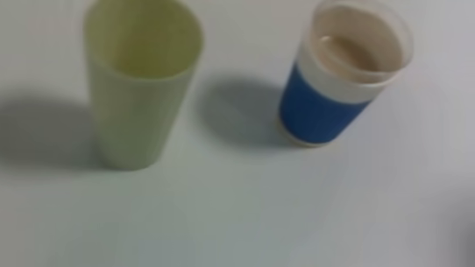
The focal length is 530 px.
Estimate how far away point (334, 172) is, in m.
0.41
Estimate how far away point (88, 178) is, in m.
0.37
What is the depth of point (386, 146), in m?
0.43
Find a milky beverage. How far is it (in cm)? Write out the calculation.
Location: (355, 45)
Edge pixels: (311, 30), (402, 60)
Size in pixels = √((402 - 311)² + (60 - 30)²) = 96 px
True size ≈ 6.2 cm
Depth = focal length · true size / size in pixels = 530 · 6.2 / 96 = 34.2 cm
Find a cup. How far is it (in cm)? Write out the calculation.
Location: (143, 41)
Edge pixels: (89, 84), (188, 84)
Size in pixels = 188 - 89 = 99 px
True size ≈ 5.9 cm
Depth = focal length · true size / size in pixels = 530 · 5.9 / 99 = 31.6 cm
